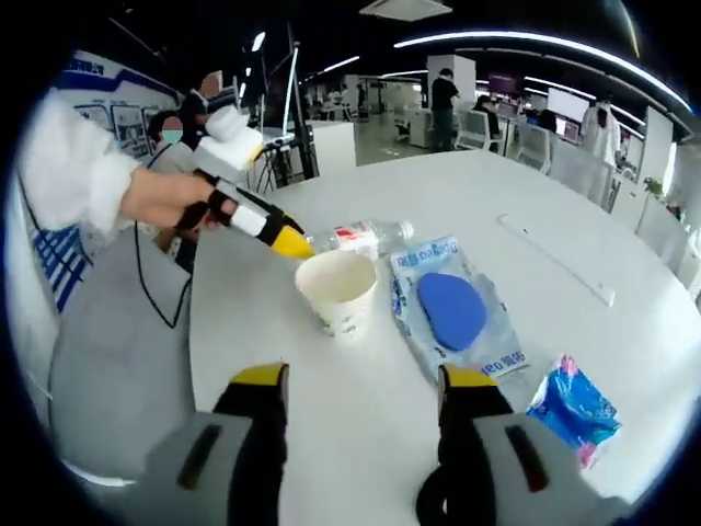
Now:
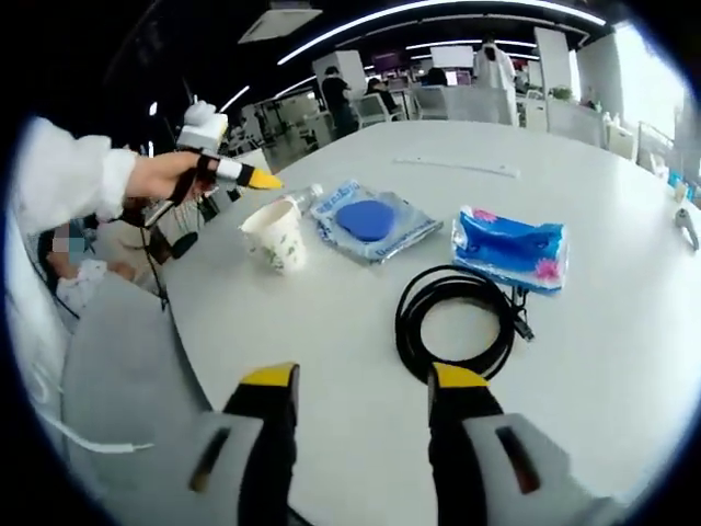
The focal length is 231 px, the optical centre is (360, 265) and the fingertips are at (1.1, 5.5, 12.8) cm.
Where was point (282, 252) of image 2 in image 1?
[338, 328]
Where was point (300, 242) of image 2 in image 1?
[366, 316]
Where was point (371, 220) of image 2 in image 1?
[458, 317]
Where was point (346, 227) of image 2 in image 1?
[426, 310]
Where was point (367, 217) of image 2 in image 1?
[454, 308]
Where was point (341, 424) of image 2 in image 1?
out of view
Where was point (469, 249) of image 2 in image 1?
[539, 409]
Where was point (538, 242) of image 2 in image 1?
[594, 426]
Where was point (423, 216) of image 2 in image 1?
[514, 341]
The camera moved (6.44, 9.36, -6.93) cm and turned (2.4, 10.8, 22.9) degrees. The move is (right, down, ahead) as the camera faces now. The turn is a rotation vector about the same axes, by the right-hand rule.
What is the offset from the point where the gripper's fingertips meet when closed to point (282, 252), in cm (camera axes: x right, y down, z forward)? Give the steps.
Same point in image 1: (338, 328)
Lens distortion: small
Without the rotation = (338, 328) rotated by (-2.4, -10.8, -22.9) degrees = (323, 353)
Disparity in y = 353 − 252 = 101 px
Pixels from centre = 353 − 265 = 88 px
Depth = (focal length × move down − pixels from centre × move ahead) / disparity = (231 × 9.36 − 88 × (-6.93)) / 101 = (2162.16 − (-609.84)) / 101 = 2772 / 101 = 27.4 cm
Right of the camera ≈ -9.7 cm
Down from the camera ≈ -1.7 cm
Offset = (right, down, depth) − fingertips = (-9.7, -1.7, 27.4) − (1.1, 5.5, 12.8) = (-10.8, -7.2, 14.6) cm
Would closing now pinch that exact spot? no
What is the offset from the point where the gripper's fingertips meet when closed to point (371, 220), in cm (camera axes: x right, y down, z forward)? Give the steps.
Same point in image 1: (458, 317)
Lens distortion: small
Without the rotation = (458, 317) rotated by (-2.4, -10.8, -22.9) degrees = (425, 292)
Disparity in y = 292 − 220 = 72 px
Pixels from centre = 292 − 265 = 27 px
Depth = (focal length × move down − pixels from centre × move ahead) / disparity = (231 × 9.36 − 27 × (-6.93)) / 72 = (2162.16 − (-187.11)) / 72 = 2349.27 / 72 = 32.6 cm
Right of the camera ≈ 1.7 cm
Down from the camera ≈ -6.5 cm
Offset = (right, down, depth) − fingertips = (1.7, -6.5, 32.6) − (1.1, 5.5, 12.8) = (0.6, -12.0, 19.8) cm
Would closing now pinch that exact spot? no
